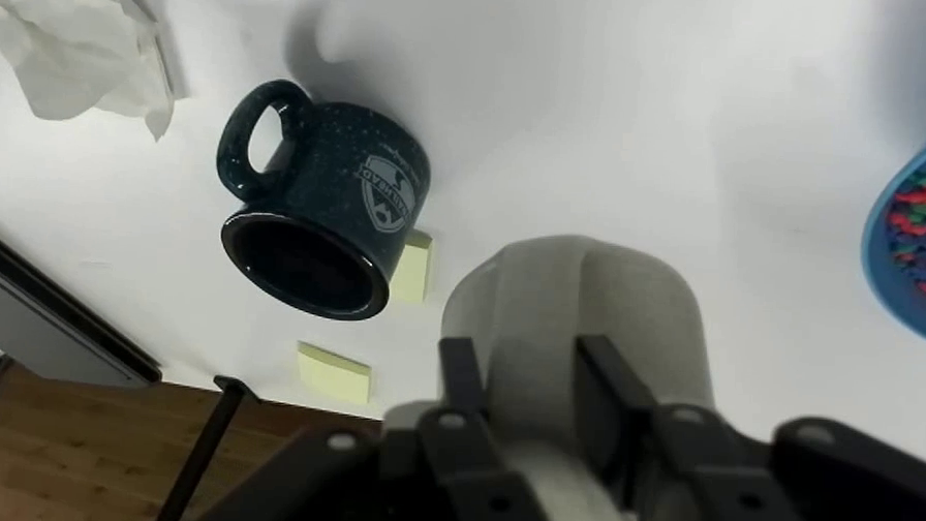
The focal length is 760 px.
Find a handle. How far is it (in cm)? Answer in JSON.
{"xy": [276, 93], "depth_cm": 41.9}
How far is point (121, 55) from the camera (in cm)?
46.9
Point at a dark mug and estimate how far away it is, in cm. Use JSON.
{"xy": [317, 231], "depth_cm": 40.1}
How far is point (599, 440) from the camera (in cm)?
15.2
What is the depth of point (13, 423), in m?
2.628
